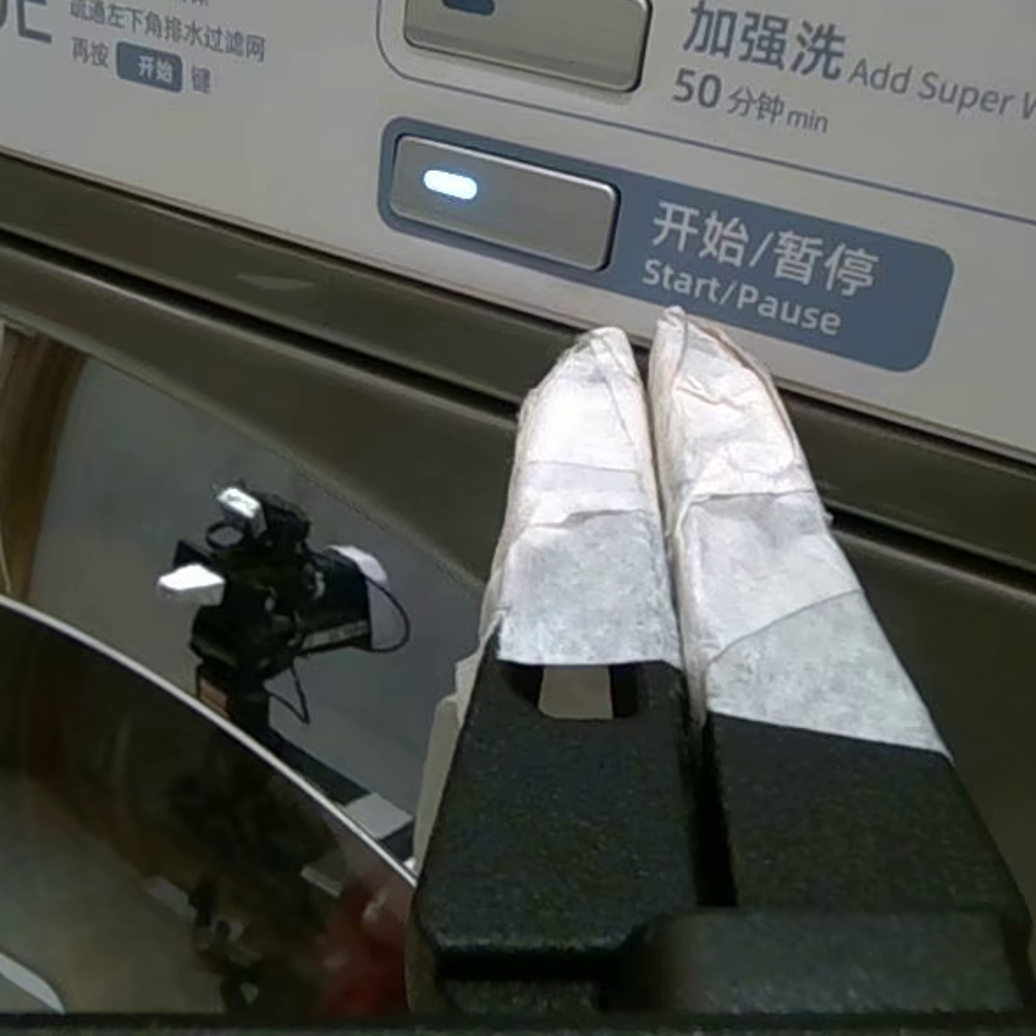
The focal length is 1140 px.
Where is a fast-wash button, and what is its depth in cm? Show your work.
Location: (488, 197)
Opposite edges: (491, 243), (512, 160)
Span in pixels = sqrt((512 - 491)**2 + (243 - 160)**2) = 86 px
Actual span ~ 1.2 cm
Depth = focal length * actual span / span in pixels = 1140 * 1.2 / 86 = 15.9 cm
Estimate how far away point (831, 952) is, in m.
0.065
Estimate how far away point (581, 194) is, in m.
0.148
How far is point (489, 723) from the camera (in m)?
0.083
